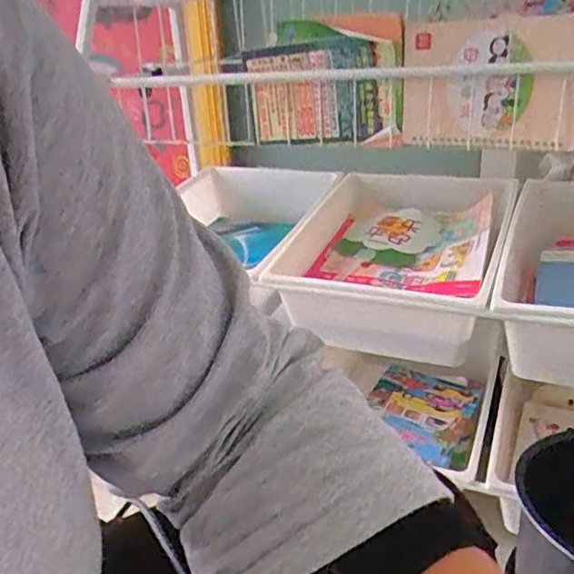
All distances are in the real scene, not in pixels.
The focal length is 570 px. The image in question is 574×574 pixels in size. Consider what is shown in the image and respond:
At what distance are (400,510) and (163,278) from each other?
13.1 cm

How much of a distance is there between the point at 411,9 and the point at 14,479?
28.97 inches

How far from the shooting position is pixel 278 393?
0.868 feet

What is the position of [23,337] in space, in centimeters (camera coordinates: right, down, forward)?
(-8.3, 1.6, 17.9)

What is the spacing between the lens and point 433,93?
0.668 metres

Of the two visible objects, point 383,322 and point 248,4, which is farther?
point 248,4

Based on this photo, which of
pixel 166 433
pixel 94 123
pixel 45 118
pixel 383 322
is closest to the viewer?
pixel 45 118

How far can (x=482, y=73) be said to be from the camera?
66.0 cm

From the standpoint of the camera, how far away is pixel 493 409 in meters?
0.796

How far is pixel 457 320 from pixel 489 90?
269mm

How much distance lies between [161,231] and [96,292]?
0.116 feet

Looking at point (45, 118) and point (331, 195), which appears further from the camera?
point (331, 195)

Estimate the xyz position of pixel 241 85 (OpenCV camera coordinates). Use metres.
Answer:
(-0.065, -0.287, 0.815)

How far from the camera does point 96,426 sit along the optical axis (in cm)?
23.2

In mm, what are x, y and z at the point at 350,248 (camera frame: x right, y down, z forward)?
(96, -59, 868)

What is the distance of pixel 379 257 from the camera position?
825 mm

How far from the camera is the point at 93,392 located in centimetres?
22.3

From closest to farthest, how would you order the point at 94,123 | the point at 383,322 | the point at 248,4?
the point at 94,123 < the point at 383,322 < the point at 248,4

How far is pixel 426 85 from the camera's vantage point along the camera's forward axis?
25.52 inches

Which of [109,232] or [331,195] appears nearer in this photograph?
[109,232]

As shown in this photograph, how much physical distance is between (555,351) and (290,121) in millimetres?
441

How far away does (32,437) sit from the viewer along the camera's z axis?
0.186m

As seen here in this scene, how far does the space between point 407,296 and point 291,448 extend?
0.451 metres
